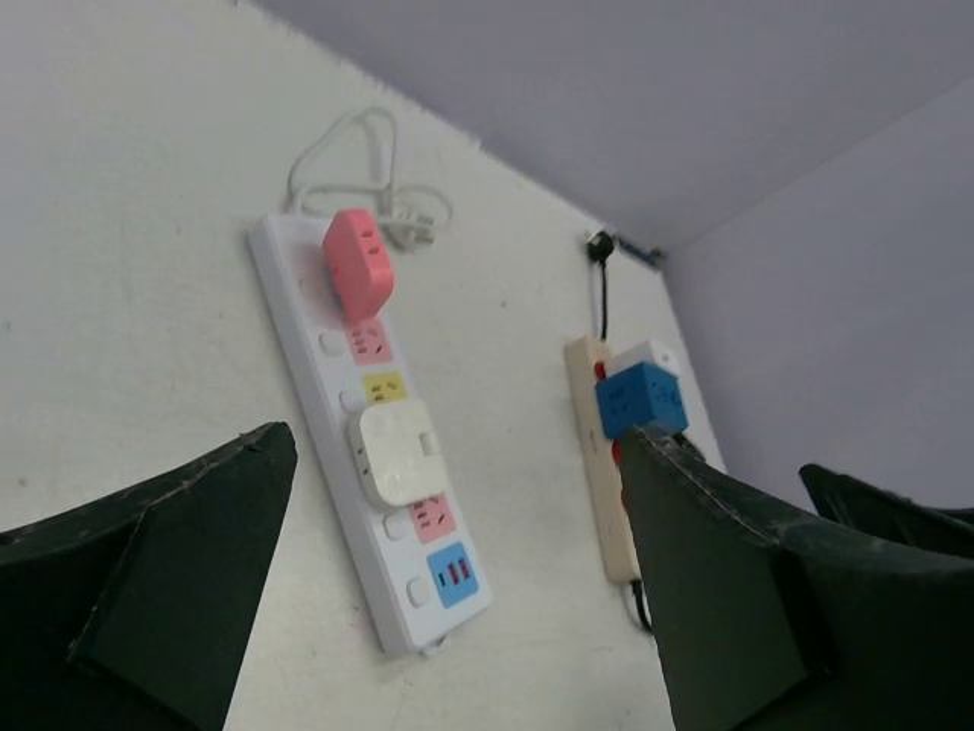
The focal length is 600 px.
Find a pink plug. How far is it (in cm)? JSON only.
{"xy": [362, 277], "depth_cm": 37.7}
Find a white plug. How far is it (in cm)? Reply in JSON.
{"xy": [393, 437], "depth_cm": 37.1}
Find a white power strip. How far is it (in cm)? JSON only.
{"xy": [414, 552], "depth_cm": 37.2}
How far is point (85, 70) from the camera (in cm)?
38.9
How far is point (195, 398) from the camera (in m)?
0.349
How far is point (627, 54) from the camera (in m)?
0.641
